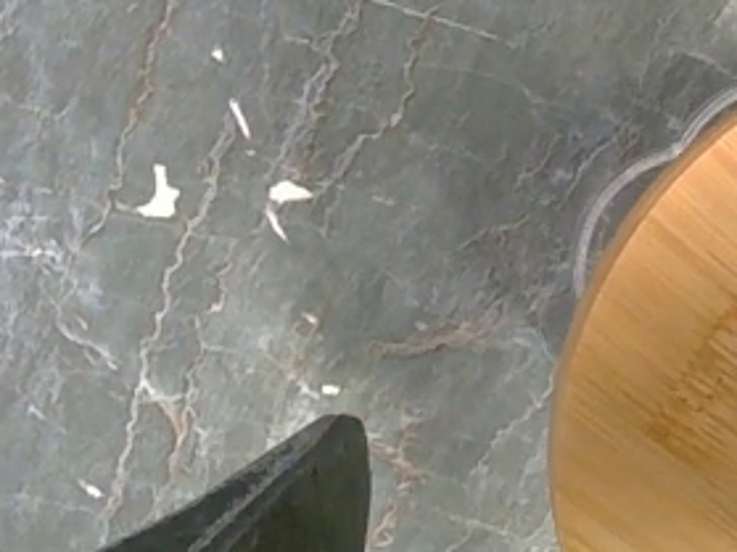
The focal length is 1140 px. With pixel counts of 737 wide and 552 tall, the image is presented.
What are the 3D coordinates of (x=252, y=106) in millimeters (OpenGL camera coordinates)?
(-22, 34, -241)

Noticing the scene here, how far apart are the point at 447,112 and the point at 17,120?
0.274 feet

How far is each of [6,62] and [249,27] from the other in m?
0.047

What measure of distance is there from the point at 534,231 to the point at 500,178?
0.013m

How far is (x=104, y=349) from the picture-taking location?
252 millimetres

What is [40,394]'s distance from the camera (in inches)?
10.02

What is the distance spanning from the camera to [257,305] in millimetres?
248

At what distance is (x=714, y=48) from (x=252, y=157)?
0.321 feet

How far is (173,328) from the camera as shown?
9.85 inches

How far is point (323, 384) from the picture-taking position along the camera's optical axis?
0.250 meters

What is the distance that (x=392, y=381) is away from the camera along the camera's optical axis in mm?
249

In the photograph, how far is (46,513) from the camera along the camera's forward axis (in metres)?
0.259

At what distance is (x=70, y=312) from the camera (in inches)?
9.88

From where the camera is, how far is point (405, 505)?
0.254m

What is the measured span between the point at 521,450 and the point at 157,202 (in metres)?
0.091

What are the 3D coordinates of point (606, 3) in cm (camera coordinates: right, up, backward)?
(4.9, 5.6, -23.2)

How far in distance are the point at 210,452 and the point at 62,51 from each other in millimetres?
86

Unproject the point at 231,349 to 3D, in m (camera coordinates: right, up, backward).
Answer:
(-0.027, -0.015, -0.250)
